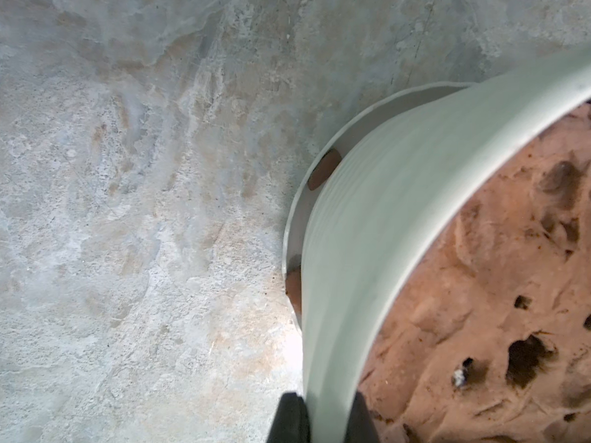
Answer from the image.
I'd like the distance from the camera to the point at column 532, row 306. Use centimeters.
11.3cm
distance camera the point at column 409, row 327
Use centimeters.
11.3cm
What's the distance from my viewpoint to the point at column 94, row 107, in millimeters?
223mm
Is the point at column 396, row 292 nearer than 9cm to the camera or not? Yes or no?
yes
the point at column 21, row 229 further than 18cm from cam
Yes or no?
yes
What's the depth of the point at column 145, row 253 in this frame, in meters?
0.243m
